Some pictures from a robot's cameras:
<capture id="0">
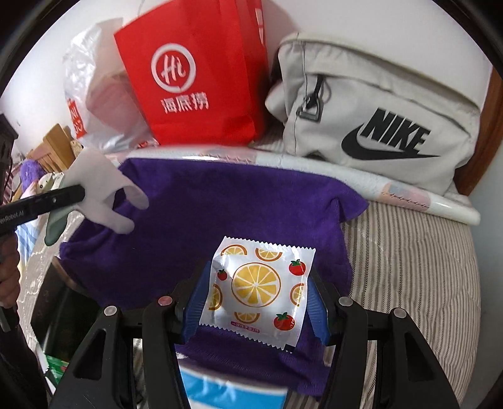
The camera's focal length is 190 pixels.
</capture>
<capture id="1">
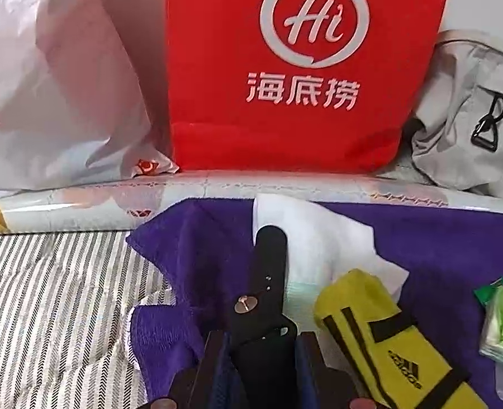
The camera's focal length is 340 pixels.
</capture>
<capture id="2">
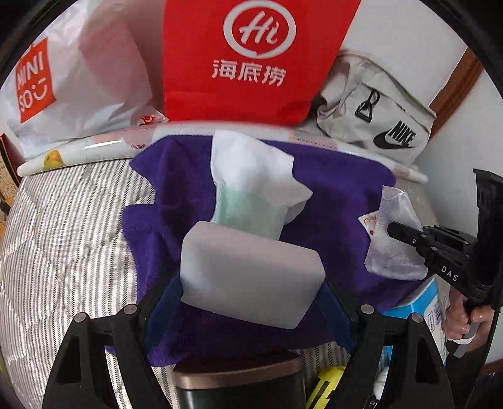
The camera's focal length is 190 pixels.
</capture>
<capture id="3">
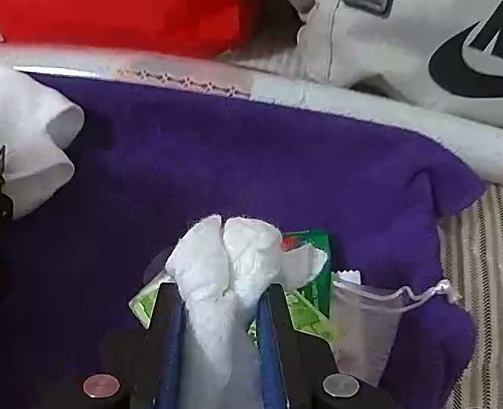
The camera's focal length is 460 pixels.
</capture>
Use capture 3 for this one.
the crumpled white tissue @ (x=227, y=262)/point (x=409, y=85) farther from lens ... Point (x=409, y=85).
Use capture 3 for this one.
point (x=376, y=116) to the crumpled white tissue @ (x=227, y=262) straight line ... 16.6 centimeters.
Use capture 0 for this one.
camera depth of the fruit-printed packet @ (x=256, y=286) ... 10.8 centimeters.
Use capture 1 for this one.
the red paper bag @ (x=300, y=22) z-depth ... 23.7 centimeters.
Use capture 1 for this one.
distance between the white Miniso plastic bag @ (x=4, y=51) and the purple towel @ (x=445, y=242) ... 37.0 centimeters.
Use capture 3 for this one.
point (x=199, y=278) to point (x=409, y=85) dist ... 20.7 centimeters.
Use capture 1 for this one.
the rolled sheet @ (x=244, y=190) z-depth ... 25.5 centimeters.
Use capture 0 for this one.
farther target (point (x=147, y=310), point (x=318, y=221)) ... Point (x=318, y=221).
